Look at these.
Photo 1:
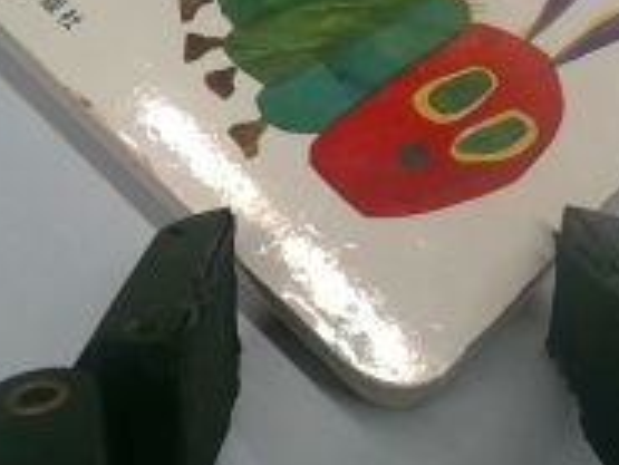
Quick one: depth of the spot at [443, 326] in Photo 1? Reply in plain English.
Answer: Measured from the camera, the spot at [443, 326] in Photo 1 is 9.0 centimetres away.
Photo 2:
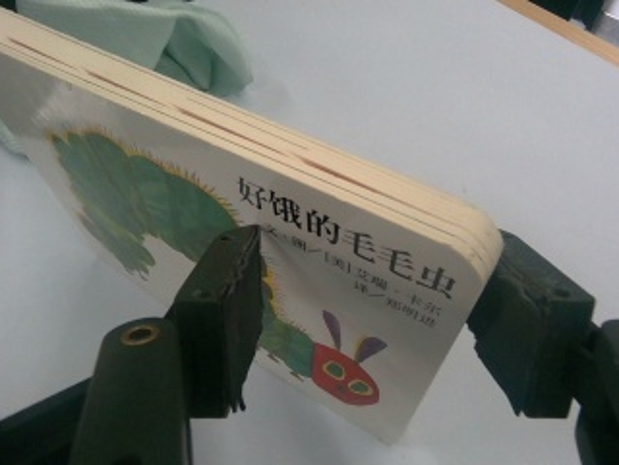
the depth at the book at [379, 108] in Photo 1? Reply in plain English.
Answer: The camera's distance to the book at [379, 108] in Photo 1 comes out to 10.5 centimetres.
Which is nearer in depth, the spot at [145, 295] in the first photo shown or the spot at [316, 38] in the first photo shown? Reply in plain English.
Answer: Of the two, the spot at [145, 295] in the first photo shown and the spot at [316, 38] in the first photo shown, the one nearest the camera is the spot at [145, 295] in the first photo shown.
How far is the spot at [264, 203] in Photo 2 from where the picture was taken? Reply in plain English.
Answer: The estimated depth of the spot at [264, 203] in Photo 2 from the camera is 8.8 centimetres.
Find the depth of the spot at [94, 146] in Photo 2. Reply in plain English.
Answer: Along the camera's viewing axis, the spot at [94, 146] in Photo 2 is 12.2 centimetres out.
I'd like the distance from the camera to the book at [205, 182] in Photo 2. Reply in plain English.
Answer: The depth of the book at [205, 182] in Photo 2 is 9.5 centimetres.
